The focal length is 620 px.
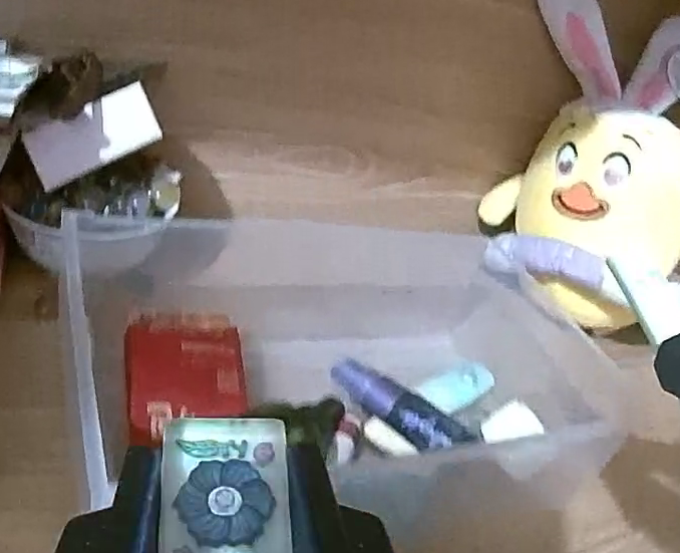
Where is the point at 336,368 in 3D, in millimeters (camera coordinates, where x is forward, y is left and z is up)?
(323, 1, -48)

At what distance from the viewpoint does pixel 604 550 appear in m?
0.288

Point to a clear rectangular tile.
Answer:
(223, 508)

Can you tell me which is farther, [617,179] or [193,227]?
[617,179]

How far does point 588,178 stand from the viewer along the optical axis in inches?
16.95

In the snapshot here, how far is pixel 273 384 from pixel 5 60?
21.4cm

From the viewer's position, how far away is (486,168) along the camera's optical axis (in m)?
0.525

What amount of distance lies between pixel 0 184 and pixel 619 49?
0.516 metres

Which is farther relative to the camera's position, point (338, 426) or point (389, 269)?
point (389, 269)

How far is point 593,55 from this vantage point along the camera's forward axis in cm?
44.7

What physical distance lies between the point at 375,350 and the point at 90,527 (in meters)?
0.303

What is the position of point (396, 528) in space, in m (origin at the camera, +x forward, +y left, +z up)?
(0.234, -0.026, -0.100)

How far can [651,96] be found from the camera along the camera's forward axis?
1.449 ft

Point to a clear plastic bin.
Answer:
(558, 451)

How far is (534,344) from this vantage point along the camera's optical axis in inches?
13.72

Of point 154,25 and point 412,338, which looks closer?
point 154,25

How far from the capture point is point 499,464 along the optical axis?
23.0cm

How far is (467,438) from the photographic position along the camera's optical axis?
0.956 feet

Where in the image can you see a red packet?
[183, 372]

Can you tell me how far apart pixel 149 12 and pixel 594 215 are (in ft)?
1.092
